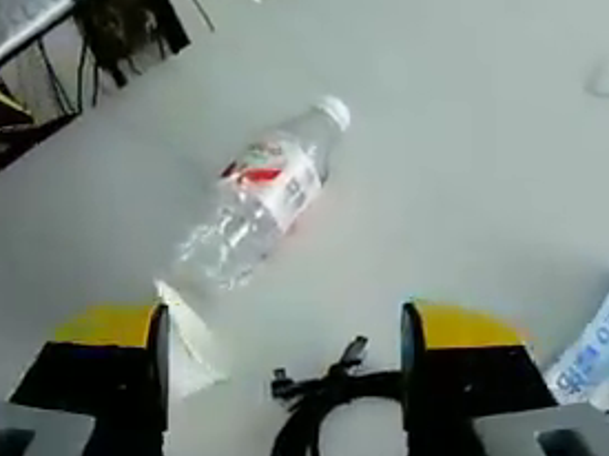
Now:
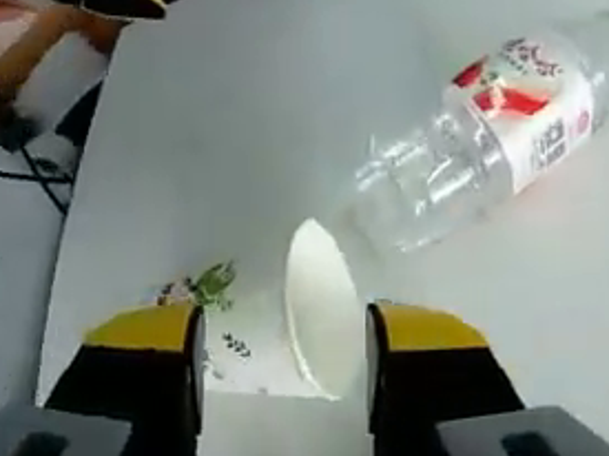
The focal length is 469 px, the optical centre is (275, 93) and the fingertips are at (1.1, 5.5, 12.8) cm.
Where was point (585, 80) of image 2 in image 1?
[304, 153]
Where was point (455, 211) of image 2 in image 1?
[247, 252]
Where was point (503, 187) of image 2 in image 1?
[275, 234]
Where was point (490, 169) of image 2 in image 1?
[259, 221]
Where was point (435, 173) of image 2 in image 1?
[224, 230]
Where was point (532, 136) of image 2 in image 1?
[280, 194]
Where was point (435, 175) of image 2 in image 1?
[227, 233]
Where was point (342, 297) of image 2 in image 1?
[198, 329]
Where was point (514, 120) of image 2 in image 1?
[264, 187]
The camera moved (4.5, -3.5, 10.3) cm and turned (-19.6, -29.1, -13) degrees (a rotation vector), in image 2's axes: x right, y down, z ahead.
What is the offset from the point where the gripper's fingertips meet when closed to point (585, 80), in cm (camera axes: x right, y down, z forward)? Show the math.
Same point in image 1: (304, 153)
Lens distortion: noticeable, but triangulation still works here
Corrected for the turn = (304, 153) rotated by (19.6, 29.1, 13) degrees = (580, 22)
Disparity in y = 22 - 80 = -58 px
Pixels from centre = 22 - 93 = -71 px
Depth = (focal length * move down - pixels from centre * move ahead) / disparity = (469 * (-3.5) - (-71) * 10.3) / (-58) = (-1641.5 - (-731.3)) / (-58) = -910.2 / (-58) = 15.7 cm
Right of the camera: about 12.4 cm
Down from the camera: about -0.5 cm
From the fingertips = (right, down, depth) - fingertips = (12.4, -0.5, 15.7) - (1.1, 5.5, 12.8) = (11.3, -6.0, 2.9) cm
Is that point where the fingertips would close? no
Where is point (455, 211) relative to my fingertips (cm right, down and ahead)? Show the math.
Same point in image 1: (247, 252)
Lens distortion: noticeable, but triangulation still works here
Corrected for the turn = (247, 252) rotated by (19.6, 29.1, 13) degrees = (476, 108)
Disparity in y = 108 - 211 = -103 px
Pixels from centre = 108 - 93 = 15 px
Depth = (focal length * move down - pixels from centre * move ahead) / disparity = (469 * (-3.5) - 15 * 10.3) / (-103) = (-1641.5 - 154.5) / (-103) = -1796 / (-103) = 17.4 cm
Right of the camera: about 7.2 cm
Down from the camera: about 4.7 cm
From the fingertips = (right, down, depth) - fingertips = (7.2, 4.7, 17.4) - (1.1, 5.5, 12.8) = (6.1, -0.8, 4.6) cm
Is that point where the fingertips would close? no
